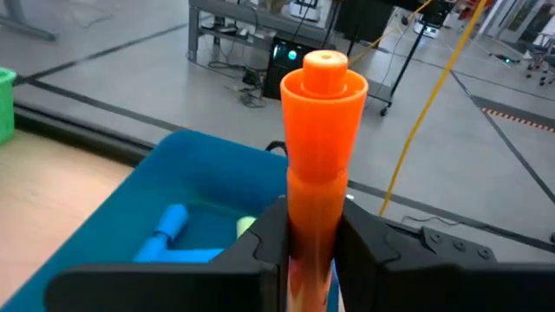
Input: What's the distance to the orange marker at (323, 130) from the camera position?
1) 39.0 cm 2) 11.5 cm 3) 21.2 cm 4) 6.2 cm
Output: 4
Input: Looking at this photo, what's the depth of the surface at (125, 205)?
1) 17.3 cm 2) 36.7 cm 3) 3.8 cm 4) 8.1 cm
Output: 1
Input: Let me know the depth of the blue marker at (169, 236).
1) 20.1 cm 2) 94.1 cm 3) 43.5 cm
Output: 1
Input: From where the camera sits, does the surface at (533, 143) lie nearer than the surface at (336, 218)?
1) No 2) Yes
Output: 1
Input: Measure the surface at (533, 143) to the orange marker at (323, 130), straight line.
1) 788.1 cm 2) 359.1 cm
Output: 2
